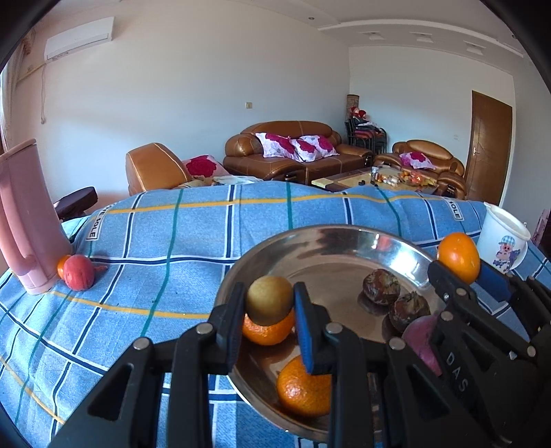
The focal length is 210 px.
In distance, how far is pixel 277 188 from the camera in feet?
0.946

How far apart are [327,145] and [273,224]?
2875 millimetres

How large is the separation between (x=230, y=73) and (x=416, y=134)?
129.56 inches

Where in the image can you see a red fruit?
(80,272)

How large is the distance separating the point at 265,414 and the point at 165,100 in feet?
8.397

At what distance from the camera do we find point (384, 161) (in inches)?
111.02

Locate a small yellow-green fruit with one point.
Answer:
[269,301]

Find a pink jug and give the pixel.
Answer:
(24,221)

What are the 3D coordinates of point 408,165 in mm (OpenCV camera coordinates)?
(2088, -1047, 2546)

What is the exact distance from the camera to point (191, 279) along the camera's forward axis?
225mm

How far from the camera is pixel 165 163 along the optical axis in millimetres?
1058

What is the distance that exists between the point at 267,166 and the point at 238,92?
4.138 ft

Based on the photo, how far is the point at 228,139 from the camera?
2.442 m

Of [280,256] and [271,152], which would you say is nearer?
[280,256]

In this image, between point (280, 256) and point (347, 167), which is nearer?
point (280, 256)

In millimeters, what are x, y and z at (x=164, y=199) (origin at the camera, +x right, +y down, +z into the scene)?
(-156, -54, 282)

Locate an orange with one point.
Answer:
[459, 256]

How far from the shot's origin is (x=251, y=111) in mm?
2461

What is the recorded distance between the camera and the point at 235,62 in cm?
200.0

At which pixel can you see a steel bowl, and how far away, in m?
[310, 241], 0.244 m

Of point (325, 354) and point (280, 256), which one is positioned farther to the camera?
point (280, 256)

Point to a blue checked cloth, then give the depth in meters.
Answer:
(155, 248), 0.254 meters

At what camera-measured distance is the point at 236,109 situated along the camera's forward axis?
2.327 meters
